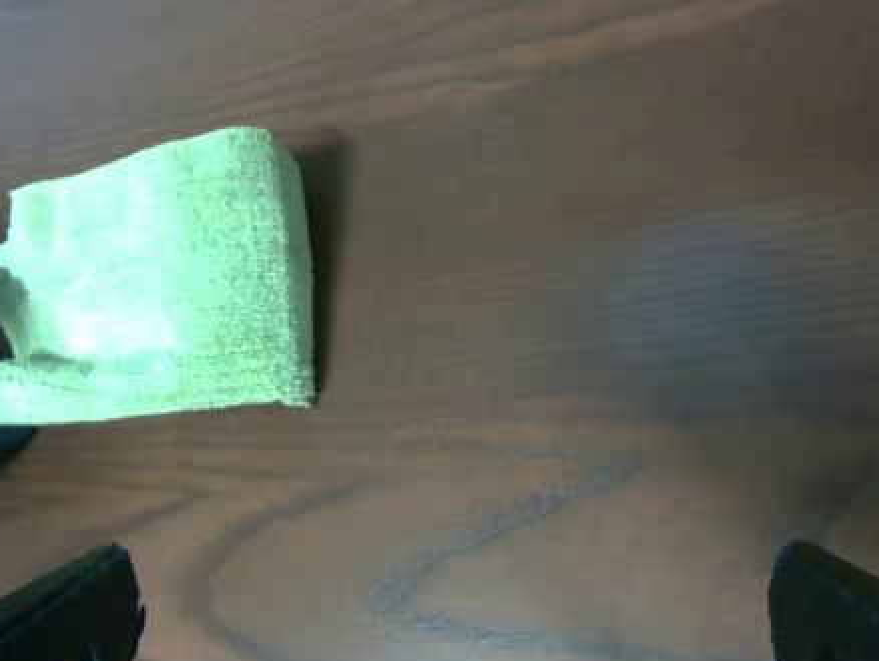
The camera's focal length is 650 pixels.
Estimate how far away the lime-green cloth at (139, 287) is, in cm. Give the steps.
True span: about 11.6 cm
Edge pixels: (130, 156), (149, 413)
Apparent span = sqrt((149 - 130)^2 + (413 - 156)^2) = 258 px
Depth = focal length * true span / apparent span = 650 * 11.6 / 258 = 29.2 cm
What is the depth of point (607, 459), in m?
0.23
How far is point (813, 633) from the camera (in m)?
0.09
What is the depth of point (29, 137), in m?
0.46
